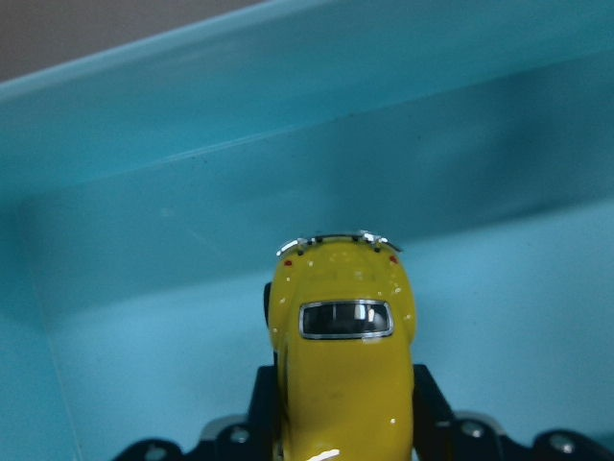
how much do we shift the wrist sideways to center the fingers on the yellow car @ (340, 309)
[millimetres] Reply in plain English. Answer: The lateral move that lines the hand up with the yellow car is 3 millimeters to the left.
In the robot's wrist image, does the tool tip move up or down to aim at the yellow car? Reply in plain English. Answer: The gripper, to aim squarely at the yellow car, must move in the image up.
